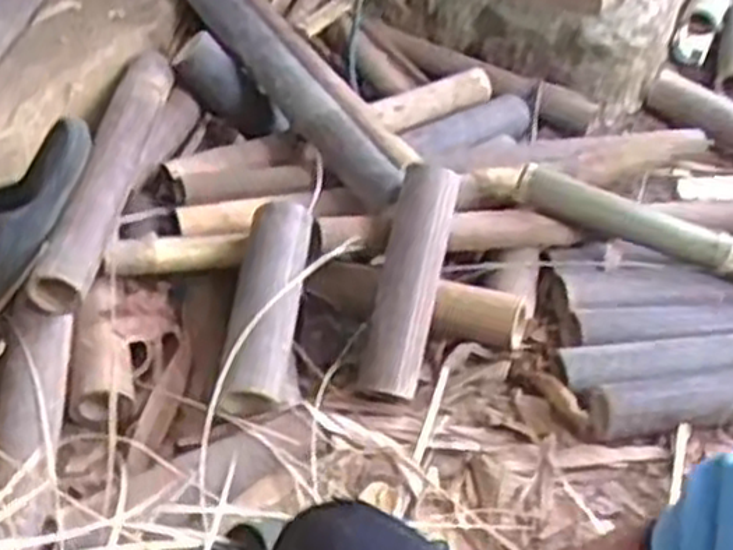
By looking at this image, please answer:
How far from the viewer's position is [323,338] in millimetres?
1475

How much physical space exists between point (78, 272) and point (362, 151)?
0.475 metres

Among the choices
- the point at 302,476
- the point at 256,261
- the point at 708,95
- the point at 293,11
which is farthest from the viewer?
the point at 708,95

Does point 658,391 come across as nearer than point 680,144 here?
Yes

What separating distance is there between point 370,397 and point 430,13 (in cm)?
91.3

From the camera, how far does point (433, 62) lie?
6.128 feet

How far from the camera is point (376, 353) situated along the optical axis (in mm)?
1415

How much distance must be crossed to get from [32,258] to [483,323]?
61.8 centimetres

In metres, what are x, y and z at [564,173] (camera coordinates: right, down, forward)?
(0.311, -0.159, 1.597)

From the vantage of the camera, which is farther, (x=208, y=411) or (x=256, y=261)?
(x=256, y=261)

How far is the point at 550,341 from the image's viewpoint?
1.439 m

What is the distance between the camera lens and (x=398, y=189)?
1511 mm

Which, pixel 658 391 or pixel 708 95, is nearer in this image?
pixel 658 391

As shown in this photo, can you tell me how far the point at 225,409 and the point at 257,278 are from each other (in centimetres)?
20.8

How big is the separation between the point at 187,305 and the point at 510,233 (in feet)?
1.619

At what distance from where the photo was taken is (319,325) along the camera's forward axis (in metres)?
1.457

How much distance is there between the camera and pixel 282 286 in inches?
53.47

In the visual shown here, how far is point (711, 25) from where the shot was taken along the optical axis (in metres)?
2.325

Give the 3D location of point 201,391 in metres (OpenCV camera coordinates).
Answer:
(-0.207, 0.146, 1.297)

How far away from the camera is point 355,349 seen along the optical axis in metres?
1.405

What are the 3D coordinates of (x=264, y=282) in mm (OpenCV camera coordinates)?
(-137, 10, 1382)

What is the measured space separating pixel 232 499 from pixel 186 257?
35.5 cm

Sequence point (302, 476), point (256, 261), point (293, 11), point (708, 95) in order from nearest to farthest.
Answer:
point (302, 476)
point (256, 261)
point (293, 11)
point (708, 95)
